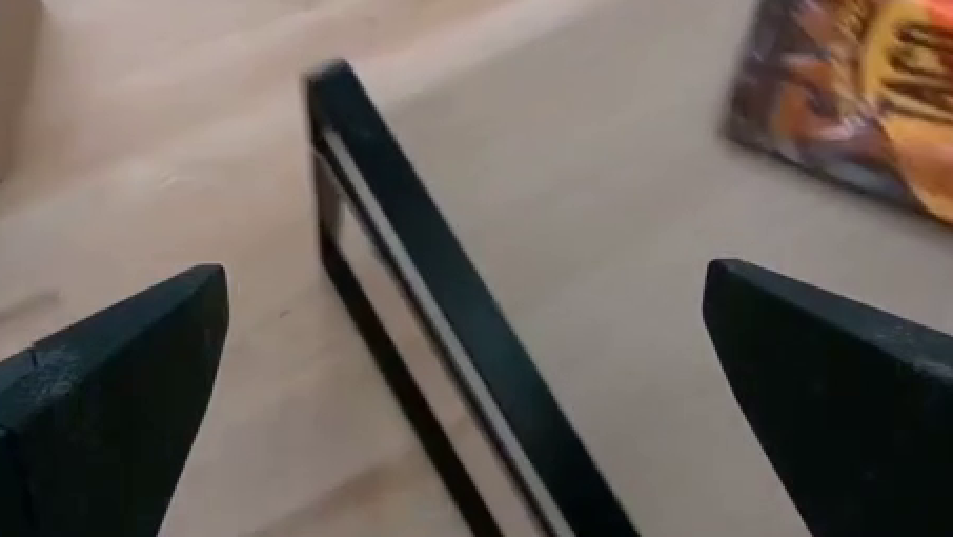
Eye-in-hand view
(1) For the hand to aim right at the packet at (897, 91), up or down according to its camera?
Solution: Up
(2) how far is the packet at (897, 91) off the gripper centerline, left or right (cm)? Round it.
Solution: Right by 13 cm
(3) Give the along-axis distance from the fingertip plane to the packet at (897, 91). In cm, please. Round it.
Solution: 9 cm
